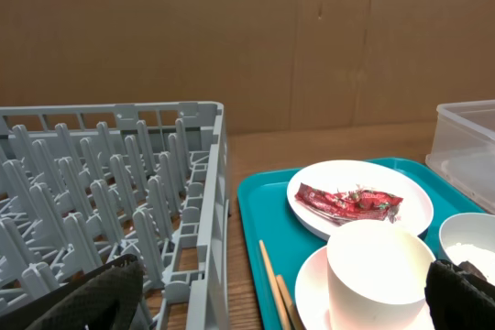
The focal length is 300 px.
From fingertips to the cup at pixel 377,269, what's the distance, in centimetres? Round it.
Something like 13 centimetres.
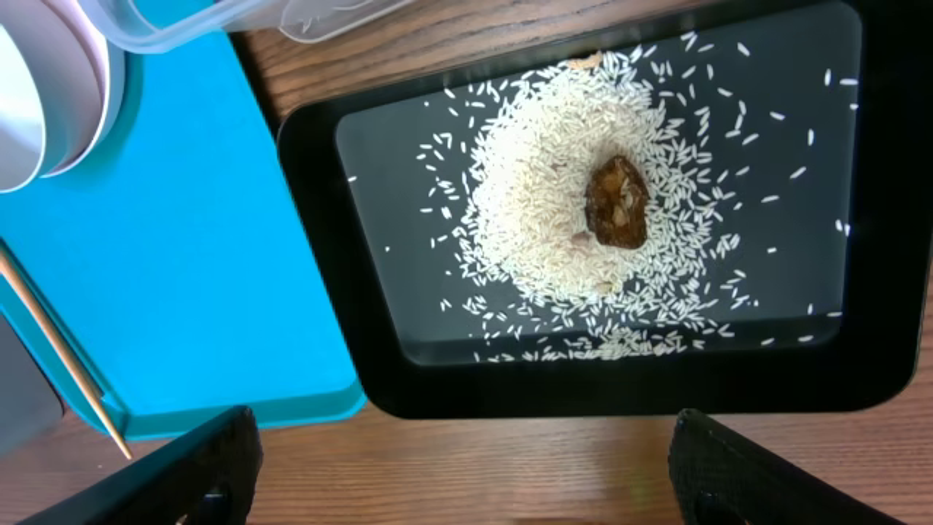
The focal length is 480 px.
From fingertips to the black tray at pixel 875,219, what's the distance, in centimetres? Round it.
Something like 22 centimetres.
